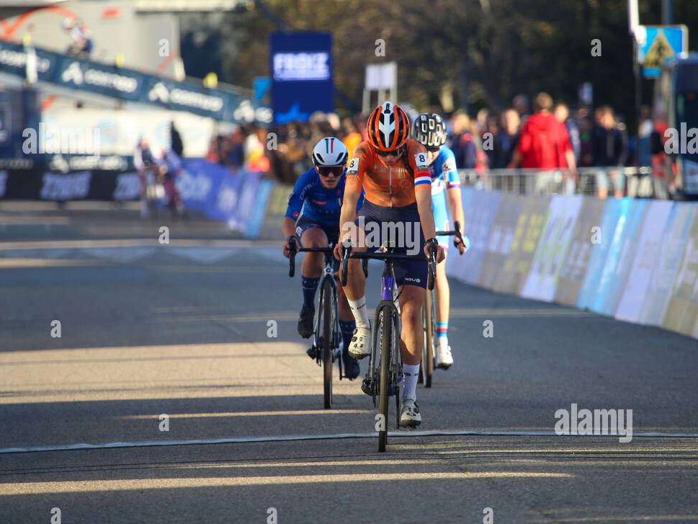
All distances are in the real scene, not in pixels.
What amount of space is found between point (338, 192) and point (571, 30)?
1524 inches

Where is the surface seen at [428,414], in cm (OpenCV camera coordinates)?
(51, 97, 1063)

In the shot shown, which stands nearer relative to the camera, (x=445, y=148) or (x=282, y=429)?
(x=282, y=429)

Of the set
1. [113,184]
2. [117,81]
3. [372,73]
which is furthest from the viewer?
[117,81]

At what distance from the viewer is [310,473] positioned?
864 cm

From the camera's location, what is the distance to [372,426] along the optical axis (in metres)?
10.2

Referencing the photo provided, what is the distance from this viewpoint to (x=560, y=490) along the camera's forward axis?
317 inches

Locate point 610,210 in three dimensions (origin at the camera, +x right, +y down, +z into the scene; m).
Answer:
(2.67, -0.52, 16.94)

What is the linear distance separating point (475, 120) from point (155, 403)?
136ft

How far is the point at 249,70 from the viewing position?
72.2 metres

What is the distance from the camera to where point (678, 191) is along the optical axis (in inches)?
1032

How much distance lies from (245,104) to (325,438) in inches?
1846

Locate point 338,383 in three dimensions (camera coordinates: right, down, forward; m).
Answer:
(-0.07, 0.90, 12.36)

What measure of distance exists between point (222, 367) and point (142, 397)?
1650 millimetres

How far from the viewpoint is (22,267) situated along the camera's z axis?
25.1 m

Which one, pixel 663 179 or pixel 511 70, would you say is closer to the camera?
pixel 663 179

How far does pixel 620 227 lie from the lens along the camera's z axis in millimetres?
16624

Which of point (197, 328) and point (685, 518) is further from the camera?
point (197, 328)

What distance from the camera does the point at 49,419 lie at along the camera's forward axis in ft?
35.7

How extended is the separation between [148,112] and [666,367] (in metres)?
42.9

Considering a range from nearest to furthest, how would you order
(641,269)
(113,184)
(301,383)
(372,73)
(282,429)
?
1. (282,429)
2. (301,383)
3. (641,269)
4. (372,73)
5. (113,184)

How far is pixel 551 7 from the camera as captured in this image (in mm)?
51800

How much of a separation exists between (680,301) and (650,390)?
353 cm
